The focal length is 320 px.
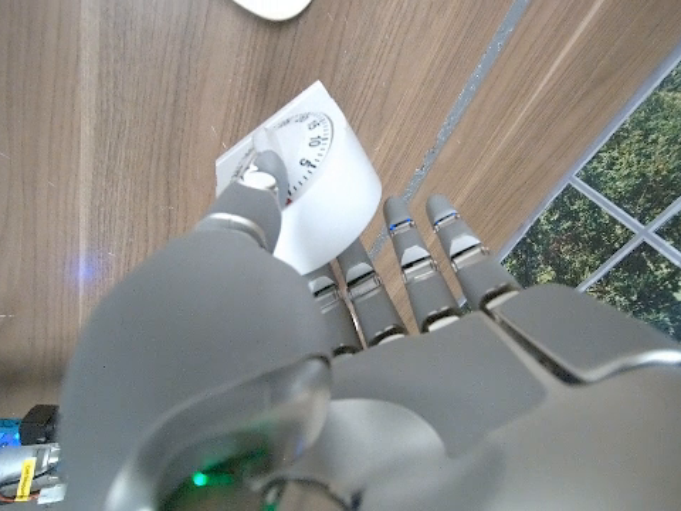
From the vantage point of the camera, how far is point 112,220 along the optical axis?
36.8 cm

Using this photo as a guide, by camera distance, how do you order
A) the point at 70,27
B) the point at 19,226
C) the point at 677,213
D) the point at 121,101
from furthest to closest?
the point at 677,213
the point at 19,226
the point at 121,101
the point at 70,27

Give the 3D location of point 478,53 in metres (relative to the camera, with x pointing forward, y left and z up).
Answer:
(0.351, -0.156, 0.209)

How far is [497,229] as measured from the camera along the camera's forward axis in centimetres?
55.6

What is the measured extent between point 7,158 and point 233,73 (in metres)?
0.211

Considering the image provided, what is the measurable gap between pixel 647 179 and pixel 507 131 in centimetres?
21.8

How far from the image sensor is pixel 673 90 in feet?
1.373

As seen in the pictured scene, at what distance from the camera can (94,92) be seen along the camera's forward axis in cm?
29.3

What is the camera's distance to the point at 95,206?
35.4cm

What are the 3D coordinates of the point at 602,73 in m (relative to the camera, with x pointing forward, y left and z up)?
(0.410, -0.355, 0.227)

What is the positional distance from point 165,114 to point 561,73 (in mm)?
463

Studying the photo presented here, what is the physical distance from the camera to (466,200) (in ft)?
1.605

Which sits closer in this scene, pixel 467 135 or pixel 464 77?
pixel 464 77

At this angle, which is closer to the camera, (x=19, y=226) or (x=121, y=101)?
(x=121, y=101)

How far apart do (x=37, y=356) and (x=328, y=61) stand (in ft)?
1.713

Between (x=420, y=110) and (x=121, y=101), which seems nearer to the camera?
(x=121, y=101)

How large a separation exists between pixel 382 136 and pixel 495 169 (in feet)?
0.657

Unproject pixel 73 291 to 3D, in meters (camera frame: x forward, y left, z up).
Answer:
(0.412, 0.324, -0.041)

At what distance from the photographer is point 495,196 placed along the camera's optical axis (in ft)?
1.643

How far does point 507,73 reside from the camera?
0.374 meters

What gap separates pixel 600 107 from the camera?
17.54 inches

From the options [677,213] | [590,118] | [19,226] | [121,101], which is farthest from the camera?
[590,118]

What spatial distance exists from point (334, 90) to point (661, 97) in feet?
1.565
